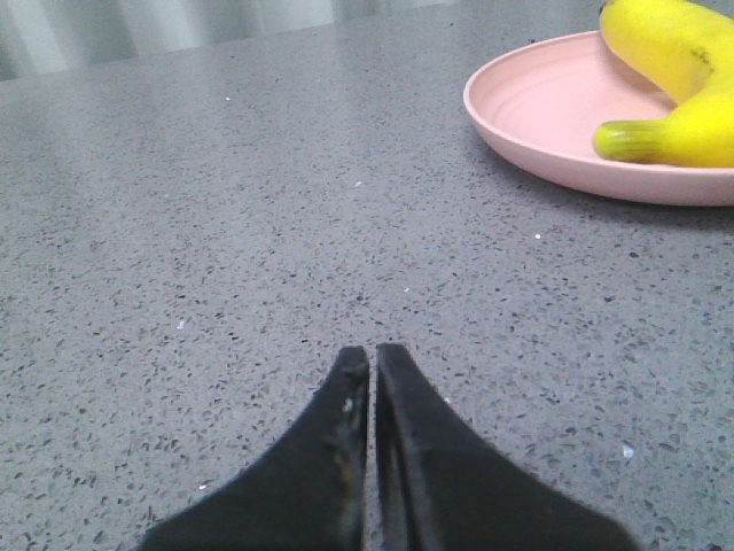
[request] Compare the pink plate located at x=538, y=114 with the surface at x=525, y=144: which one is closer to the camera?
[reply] the surface at x=525, y=144
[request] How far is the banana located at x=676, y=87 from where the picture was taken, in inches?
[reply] 11.1 in
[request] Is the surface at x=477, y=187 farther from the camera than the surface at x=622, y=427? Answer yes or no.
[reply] yes
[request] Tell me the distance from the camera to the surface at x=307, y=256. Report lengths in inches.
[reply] 9.7 in
